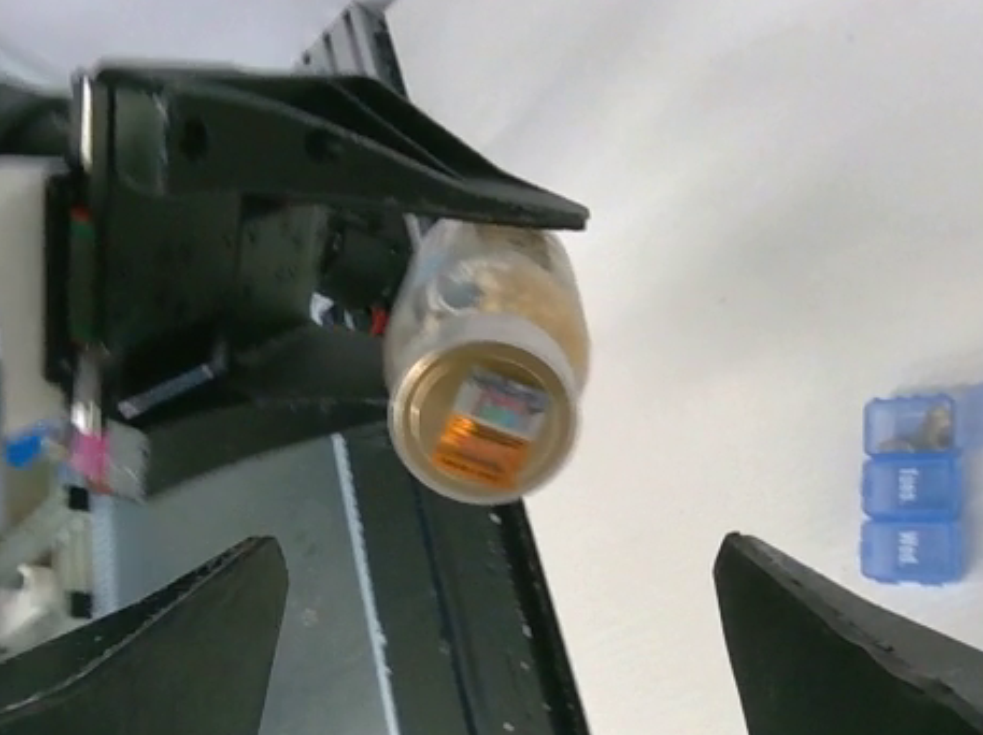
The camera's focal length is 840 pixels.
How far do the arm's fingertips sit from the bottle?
around 41 mm
